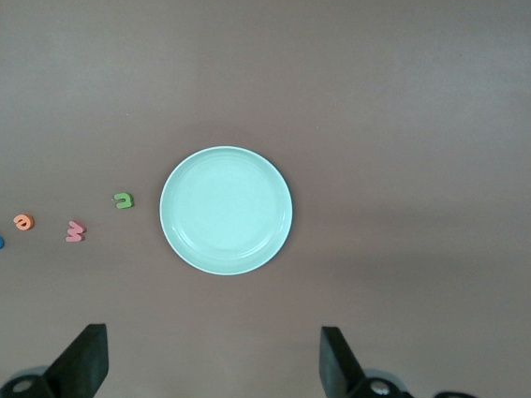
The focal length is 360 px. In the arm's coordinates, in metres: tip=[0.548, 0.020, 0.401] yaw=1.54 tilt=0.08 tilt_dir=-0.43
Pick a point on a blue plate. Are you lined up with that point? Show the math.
Blue plate: at (225, 201)
Spot straight below the gripper: (239, 192)
Error right in the picture ≈ -0.023 m
Error up in the picture ≈ -0.014 m
Picture right, in the arm's axes = (cos(yaw), sin(yaw)) = (cos(1.54), sin(1.54)) = (0.031, 1.000)
Picture up, in the arm's axes = (-sin(yaw), cos(yaw)) = (-1.000, 0.031)
Move = error right × picture right + error up × picture up = -0.023 × (0.031, 1.000) + (-0.014) × (-1.000, 0.031) = (0.013, -0.023) m
New position = tip + move = (0.548, 0.020) + (0.013, -0.023) = (0.561, -0.003) m
Length of the move = √(0.013² + (-0.023)²) = 0.026 m
Lined up (within 0.02 m)? 0.026 ≥ 0.02, so no
